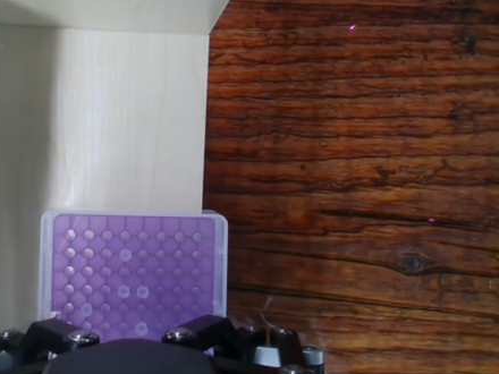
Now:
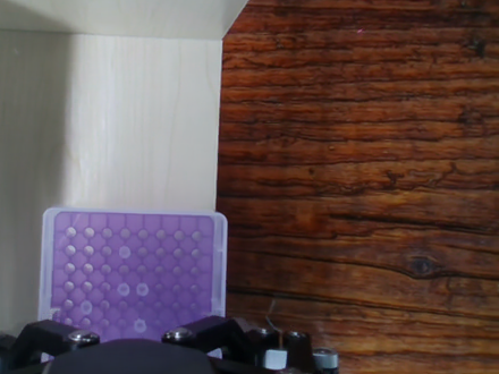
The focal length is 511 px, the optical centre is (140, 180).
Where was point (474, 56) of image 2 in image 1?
[465, 52]
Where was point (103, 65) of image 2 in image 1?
[89, 60]
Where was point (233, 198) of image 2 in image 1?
[224, 195]
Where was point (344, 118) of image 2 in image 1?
[335, 114]
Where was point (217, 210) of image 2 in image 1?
[209, 208]
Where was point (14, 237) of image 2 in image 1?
[0, 234]
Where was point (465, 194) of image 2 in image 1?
[456, 190]
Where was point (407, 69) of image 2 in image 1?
[398, 66]
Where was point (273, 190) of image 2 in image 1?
[265, 187]
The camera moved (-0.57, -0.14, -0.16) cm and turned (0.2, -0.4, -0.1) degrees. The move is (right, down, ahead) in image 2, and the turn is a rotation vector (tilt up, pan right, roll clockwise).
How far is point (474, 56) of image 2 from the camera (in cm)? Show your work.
In image 1: (465, 52)
Lens distortion: small
Corrected for the turn = (465, 52) rotated by (-0.2, 0.4, 0.1) degrees = (470, 54)
Disparity in x = 470 - 474 = -4 px, too small to triangulate
Estimated depth ≈ 56.8 cm
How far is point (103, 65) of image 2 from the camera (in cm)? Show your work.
In image 1: (89, 60)
Lens distortion: small
Corrected for the turn = (89, 60) rotated by (-0.2, 0.4, 0.1) degrees = (93, 62)
Disparity in x = 93 - 103 = -10 px
Pixels from centre = 93 - 140 = -47 px
Depth = (focal length · move right - pixels from centre · move ahead) / disparity = (511 · (-0.57) - (-47) · (-0.16)) / (-10) = (-291.27 - 7.52) / (-10) = -298.79 / (-10) = 29.9 cm
